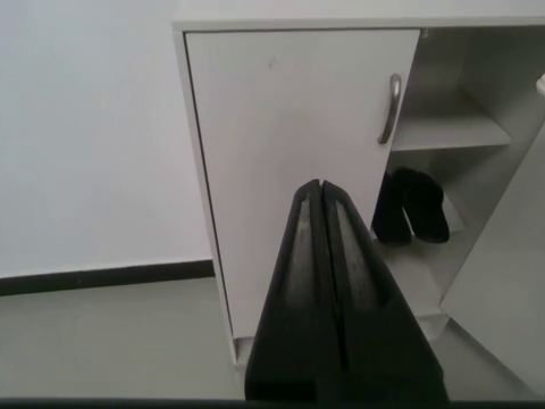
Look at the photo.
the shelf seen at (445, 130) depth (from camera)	24.4 in.
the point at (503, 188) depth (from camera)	25.9 in.
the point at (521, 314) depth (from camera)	27.3 in.
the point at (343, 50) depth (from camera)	16.0 in.
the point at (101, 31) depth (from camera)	25.8 in.
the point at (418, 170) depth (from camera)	34.7 in.
